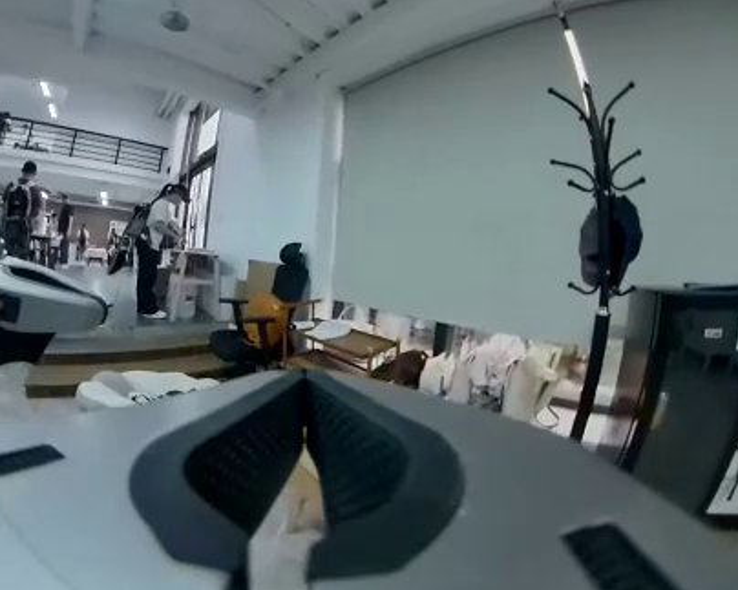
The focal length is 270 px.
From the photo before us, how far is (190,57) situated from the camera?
167.6 centimetres

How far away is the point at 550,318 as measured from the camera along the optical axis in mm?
1372

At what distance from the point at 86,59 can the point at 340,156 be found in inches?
102.78

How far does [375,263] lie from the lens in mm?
2016

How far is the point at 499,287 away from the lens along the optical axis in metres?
1.521

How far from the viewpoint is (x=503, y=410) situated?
1339mm

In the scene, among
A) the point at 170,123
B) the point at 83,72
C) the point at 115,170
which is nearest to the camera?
the point at 83,72

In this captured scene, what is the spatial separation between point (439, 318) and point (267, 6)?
2.588 m

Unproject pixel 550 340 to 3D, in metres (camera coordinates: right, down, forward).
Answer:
(0.936, 0.262, 1.377)

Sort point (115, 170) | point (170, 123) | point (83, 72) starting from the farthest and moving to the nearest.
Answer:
point (170, 123)
point (115, 170)
point (83, 72)

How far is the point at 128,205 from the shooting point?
5.305 metres

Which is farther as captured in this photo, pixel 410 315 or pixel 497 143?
pixel 410 315

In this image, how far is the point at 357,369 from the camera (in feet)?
5.722

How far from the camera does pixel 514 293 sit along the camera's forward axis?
1476 millimetres

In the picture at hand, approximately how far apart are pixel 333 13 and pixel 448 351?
2600mm

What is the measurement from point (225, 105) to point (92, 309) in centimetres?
322.6

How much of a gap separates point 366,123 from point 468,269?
4.598 feet

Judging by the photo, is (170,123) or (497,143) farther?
(170,123)

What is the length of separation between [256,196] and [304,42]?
5.363 feet

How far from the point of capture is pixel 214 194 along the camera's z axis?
3425 mm

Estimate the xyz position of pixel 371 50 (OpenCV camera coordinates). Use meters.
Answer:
(0.107, -1.834, 1.604)

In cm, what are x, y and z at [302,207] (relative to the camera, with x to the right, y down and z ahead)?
(-54.9, -72.8, 217.5)

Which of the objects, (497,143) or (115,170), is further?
(115,170)
